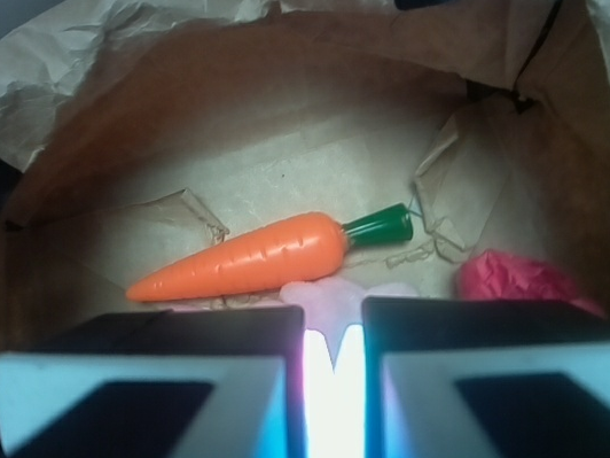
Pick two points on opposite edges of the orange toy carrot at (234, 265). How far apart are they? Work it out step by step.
Actual span: about 15.0 cm
Endpoints: (128, 292), (409, 221)
Apparent span = sqrt((409 - 128)^2 + (292 - 221)^2) = 290 px
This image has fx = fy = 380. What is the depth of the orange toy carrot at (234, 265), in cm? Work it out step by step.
Depth = focal length * actual span / apparent span = 380 * 15.0 / 290 = 19.7 cm
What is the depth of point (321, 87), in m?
0.216
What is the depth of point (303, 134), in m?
0.222
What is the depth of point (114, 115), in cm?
18.0
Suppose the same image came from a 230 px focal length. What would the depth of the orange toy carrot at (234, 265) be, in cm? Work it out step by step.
Depth = focal length * actual span / apparent span = 230 * 15.0 / 290 = 11.9 cm
